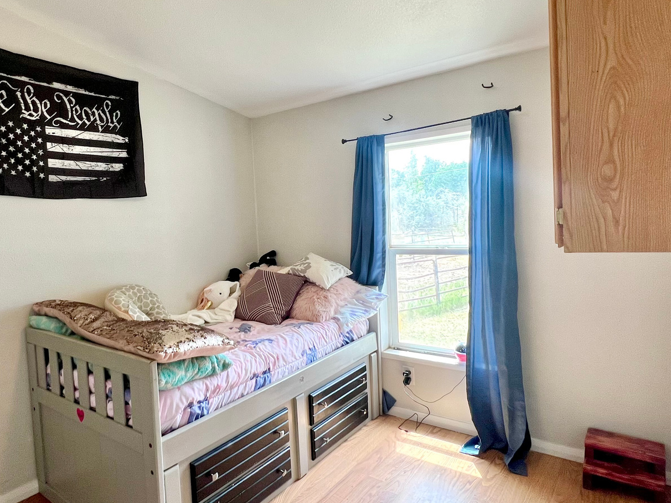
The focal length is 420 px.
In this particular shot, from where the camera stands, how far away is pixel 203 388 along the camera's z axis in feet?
5.57

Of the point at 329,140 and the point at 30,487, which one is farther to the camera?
the point at 329,140

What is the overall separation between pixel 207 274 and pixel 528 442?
227 centimetres

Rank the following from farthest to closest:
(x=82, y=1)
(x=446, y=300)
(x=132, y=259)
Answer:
(x=446, y=300) > (x=132, y=259) > (x=82, y=1)

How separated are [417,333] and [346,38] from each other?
2.01m

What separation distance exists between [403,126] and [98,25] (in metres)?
2.01

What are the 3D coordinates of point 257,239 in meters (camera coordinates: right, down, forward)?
(-0.73, -0.10, 3.65)

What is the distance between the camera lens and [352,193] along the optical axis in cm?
324

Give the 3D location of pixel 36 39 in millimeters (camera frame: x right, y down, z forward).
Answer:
(-1617, -1149, 1970)

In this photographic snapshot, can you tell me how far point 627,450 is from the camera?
2.44m

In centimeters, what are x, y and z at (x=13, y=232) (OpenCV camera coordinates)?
(-167, -10, 188)

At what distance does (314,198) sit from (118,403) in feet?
7.22

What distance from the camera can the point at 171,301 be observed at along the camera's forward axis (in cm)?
280

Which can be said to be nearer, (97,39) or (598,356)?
(97,39)

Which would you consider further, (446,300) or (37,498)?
(446,300)

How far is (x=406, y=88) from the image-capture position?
3039 millimetres

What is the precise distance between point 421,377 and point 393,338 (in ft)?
1.09

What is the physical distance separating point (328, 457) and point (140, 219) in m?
1.87

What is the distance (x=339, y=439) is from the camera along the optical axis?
8.88 feet

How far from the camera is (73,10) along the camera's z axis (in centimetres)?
195

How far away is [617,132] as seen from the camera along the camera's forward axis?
1.06 meters

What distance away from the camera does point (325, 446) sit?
2.56 m

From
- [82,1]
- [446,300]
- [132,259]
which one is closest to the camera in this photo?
[82,1]
